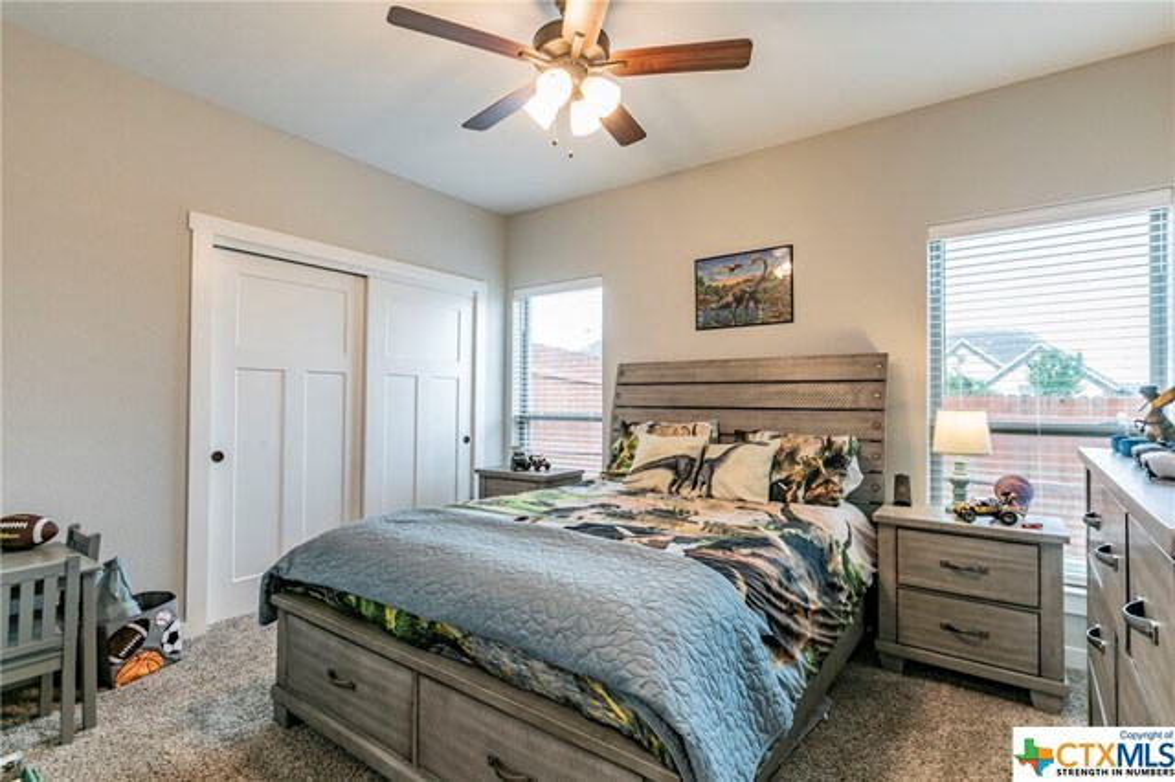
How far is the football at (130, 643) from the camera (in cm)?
238.9
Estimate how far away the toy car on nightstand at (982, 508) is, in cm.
244.1
